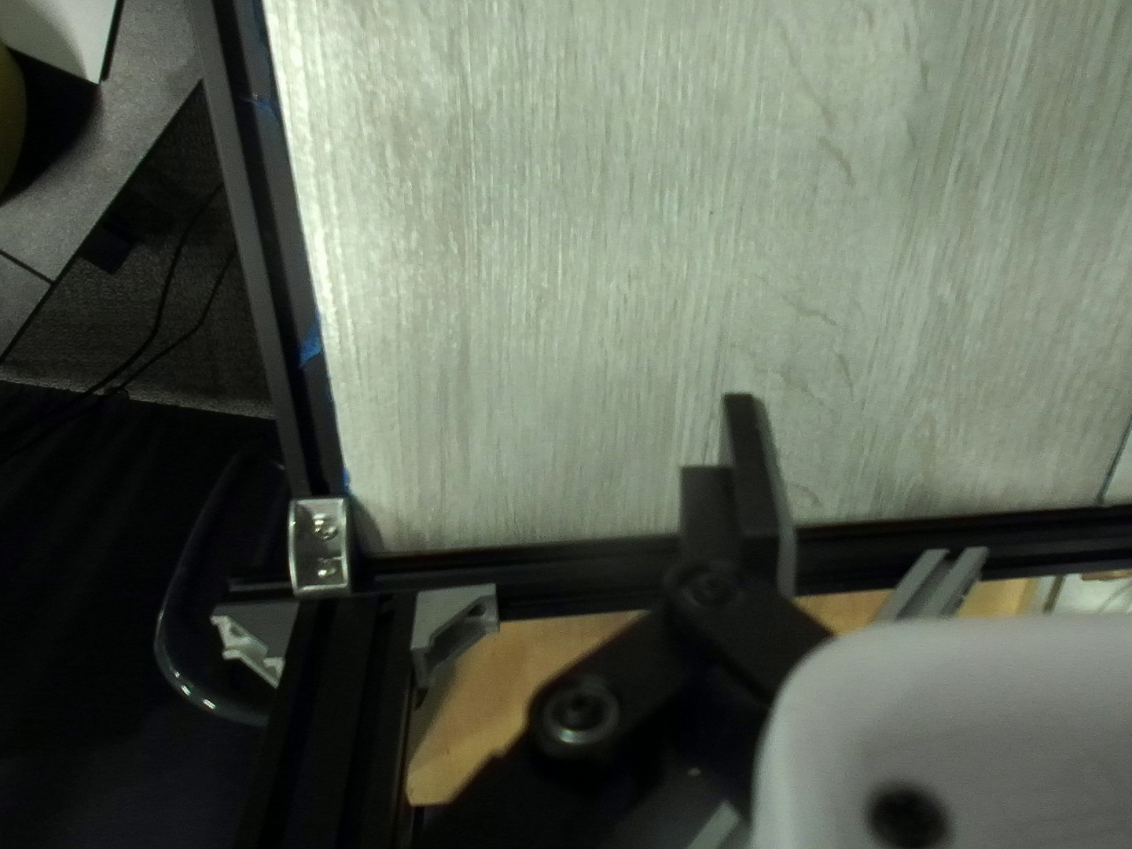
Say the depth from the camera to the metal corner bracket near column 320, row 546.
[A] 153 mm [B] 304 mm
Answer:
[B]
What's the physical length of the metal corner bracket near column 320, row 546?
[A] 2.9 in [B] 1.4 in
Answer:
[B]
